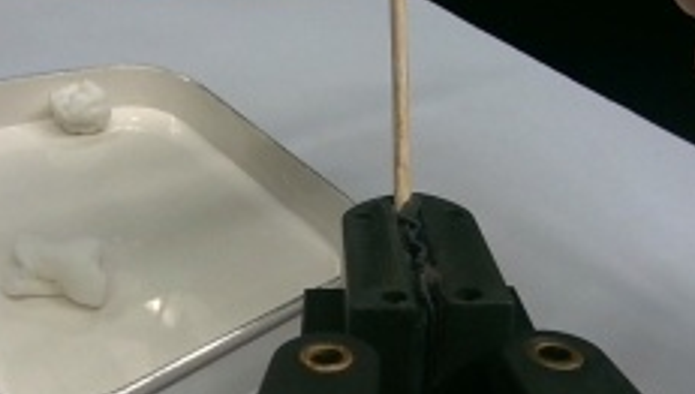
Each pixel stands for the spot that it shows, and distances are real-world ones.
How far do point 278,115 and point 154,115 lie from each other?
6.4cm

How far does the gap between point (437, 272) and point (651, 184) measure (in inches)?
14.42

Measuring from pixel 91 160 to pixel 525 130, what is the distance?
26.5cm

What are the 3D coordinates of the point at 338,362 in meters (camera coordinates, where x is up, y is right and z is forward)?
(-0.018, -0.001, 0.072)

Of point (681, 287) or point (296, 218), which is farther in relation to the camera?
point (681, 287)

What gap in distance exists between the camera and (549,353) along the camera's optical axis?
7.4 cm

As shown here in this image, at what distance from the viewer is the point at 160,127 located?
0.29m

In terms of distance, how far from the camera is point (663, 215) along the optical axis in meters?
0.38

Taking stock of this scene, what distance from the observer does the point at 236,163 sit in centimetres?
28.3

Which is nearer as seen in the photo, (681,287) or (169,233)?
(169,233)

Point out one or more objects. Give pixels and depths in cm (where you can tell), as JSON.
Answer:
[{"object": "thin wooden skewer", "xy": [395, 37]}, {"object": "tray", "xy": [1, 341], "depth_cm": 18.0}]

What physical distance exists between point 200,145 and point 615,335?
0.19 m

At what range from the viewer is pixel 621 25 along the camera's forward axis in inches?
31.70

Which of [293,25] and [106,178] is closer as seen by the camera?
[106,178]

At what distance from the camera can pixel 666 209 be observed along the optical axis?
1.261ft

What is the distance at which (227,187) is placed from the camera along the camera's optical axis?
0.27m

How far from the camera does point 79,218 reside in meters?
0.23

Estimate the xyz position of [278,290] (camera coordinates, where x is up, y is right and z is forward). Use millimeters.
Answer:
(-33, -24, 228)
